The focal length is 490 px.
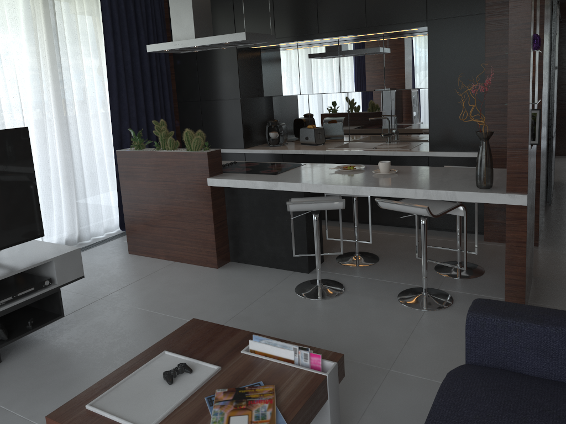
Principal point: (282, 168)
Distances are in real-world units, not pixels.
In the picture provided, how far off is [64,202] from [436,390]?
12.6 feet

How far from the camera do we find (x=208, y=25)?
13.9 feet

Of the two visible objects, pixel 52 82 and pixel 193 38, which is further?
pixel 52 82

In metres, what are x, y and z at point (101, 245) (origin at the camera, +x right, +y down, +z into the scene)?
(-1.78, 0.76, 4.79)

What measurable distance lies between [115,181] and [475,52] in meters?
3.76

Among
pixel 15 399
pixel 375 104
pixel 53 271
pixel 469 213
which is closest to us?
pixel 15 399

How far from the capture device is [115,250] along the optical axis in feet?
15.1

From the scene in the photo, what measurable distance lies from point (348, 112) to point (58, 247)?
3.42 meters

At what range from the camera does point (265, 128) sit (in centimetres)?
587

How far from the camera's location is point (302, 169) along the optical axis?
3964mm

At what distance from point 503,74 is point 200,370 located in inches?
129

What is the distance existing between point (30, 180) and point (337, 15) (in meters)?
3.08

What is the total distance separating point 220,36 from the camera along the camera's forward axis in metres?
3.84

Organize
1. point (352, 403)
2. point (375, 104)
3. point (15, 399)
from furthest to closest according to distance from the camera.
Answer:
point (375, 104), point (15, 399), point (352, 403)

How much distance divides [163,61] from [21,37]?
1682mm

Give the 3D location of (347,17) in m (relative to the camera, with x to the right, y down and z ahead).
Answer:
(0.62, -1.43, 4.63)

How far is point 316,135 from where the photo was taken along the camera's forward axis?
17.6ft

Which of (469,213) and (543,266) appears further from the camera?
(469,213)

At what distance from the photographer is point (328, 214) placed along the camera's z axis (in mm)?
5112

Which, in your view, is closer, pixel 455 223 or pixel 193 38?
pixel 193 38

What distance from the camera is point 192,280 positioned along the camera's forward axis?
378 cm

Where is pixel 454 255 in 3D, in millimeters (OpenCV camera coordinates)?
(1387, 703, 3947)

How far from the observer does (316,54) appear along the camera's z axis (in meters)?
5.37
